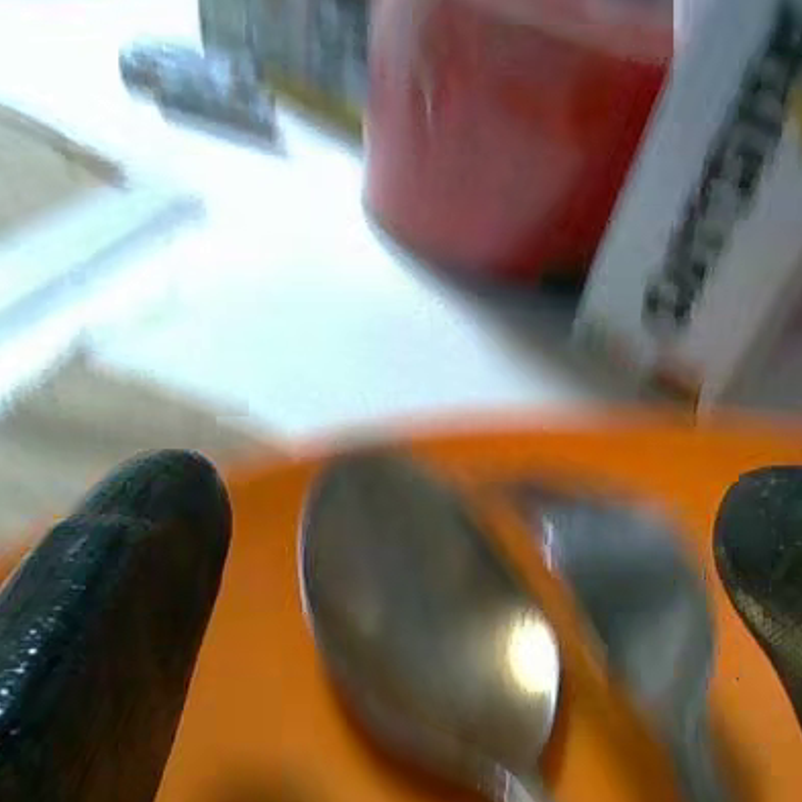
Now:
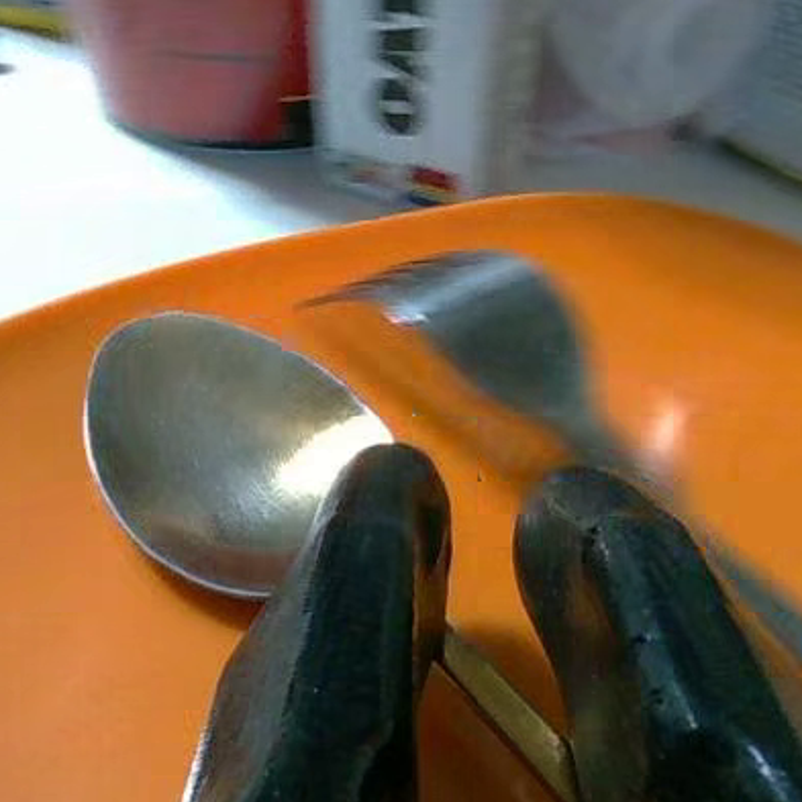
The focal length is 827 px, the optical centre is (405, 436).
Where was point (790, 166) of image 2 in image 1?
out of view
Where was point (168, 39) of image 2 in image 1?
[462, 172]
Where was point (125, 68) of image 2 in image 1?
[410, 182]
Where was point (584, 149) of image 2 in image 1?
out of view
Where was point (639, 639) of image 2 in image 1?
on the gripper
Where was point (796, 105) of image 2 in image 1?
out of view
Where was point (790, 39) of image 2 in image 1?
out of view
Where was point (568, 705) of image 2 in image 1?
on the gripper
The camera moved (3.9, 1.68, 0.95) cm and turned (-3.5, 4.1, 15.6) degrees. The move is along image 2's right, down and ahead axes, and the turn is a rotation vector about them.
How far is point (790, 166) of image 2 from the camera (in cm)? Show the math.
Match in image 1: out of view, so can't triangulate
Depth ≈ 23.2 cm
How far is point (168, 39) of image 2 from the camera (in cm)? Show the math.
Match in image 1: (462, 172)
Lens distortion: small
With the camera's turn undone = (462, 172) rotated by (3.5, -4.1, -15.6) degrees = (322, 118)
Disparity in x = 322 - 168 = 154 px
Pixels from centre = 322 - 405 = -83 px
Depth = (focal length * move right - pixels from centre * move ahead) / disparity = (827 * 3.9 - (-83) * 0.95) / 154 = (3225.3 - (-78.85)) / 154 = 3304.15 / 154 = 21.5 cm
